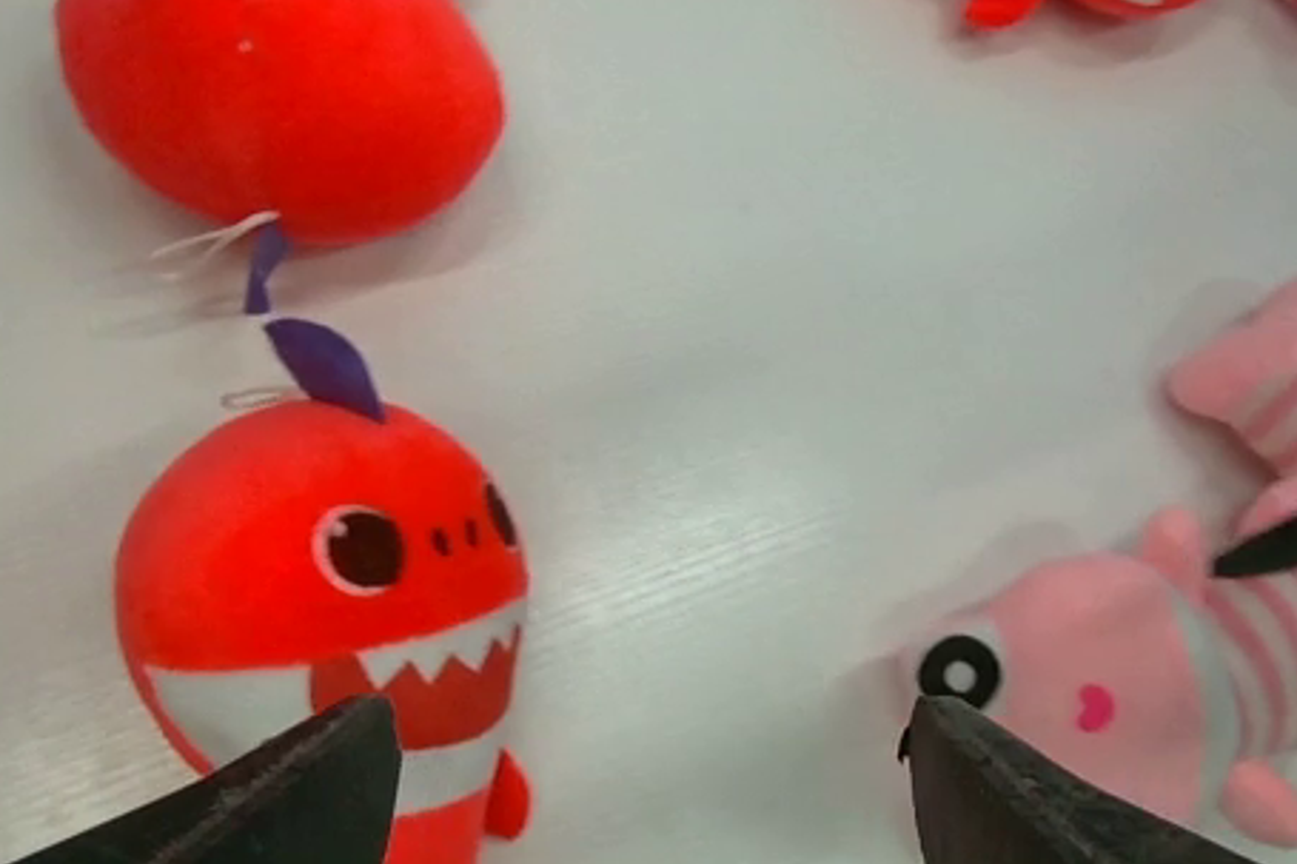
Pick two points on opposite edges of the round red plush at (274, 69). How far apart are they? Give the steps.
Physical size ≈ 12.7 cm
Endpoints: (64, 69), (494, 69)
Size in pixels = 494 − 64 = 430 px
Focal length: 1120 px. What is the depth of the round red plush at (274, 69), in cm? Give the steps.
Depth = focal length × physical size ÷ size in pixels = 1120 × 12.7 ÷ 430 = 33.1 cm
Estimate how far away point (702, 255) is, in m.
0.440
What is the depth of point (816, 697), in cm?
42.3
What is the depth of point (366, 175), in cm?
33.8
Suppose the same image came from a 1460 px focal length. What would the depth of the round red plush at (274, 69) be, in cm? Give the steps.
Depth = focal length × physical size ÷ size in pixels = 1460 × 12.7 ÷ 430 = 43.1 cm
